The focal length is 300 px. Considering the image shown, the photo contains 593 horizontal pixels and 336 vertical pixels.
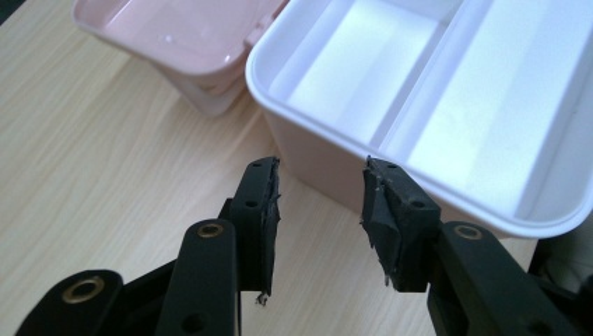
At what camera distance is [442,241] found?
0.071m

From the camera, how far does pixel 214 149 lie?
284mm

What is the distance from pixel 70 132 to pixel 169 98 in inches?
4.12

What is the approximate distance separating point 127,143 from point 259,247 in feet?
0.882

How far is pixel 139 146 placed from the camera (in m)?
0.290

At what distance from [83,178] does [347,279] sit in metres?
0.258

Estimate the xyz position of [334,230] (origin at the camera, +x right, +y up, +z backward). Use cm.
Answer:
(3.2, -5.1, -25.2)

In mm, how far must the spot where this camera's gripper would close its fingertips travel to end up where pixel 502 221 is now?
76

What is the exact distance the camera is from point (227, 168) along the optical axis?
27.6 cm

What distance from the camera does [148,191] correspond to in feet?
0.901

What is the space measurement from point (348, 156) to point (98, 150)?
10.27 inches

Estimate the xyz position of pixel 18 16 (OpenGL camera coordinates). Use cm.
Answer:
(-33.1, 18.1, -36.1)

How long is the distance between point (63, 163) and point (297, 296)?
0.254m

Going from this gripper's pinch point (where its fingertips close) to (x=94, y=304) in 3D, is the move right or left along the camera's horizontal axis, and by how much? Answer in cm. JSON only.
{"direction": "left", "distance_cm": 4.5}

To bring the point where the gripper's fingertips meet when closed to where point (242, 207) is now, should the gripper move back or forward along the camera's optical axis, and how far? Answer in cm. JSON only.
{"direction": "back", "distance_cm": 3.8}

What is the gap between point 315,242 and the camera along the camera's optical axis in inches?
9.87

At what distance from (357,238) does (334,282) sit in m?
0.039

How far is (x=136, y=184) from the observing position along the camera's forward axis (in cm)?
27.8

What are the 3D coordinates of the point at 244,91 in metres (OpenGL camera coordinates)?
(-0.052, 0.076, -0.302)

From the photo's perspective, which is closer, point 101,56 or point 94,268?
point 94,268

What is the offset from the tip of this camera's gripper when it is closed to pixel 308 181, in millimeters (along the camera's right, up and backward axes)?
(0, -3, -141)

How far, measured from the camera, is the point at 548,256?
0.228 metres

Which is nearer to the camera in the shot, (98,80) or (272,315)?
(272,315)

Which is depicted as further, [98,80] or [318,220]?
[98,80]

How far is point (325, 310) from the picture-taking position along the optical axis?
0.235 metres
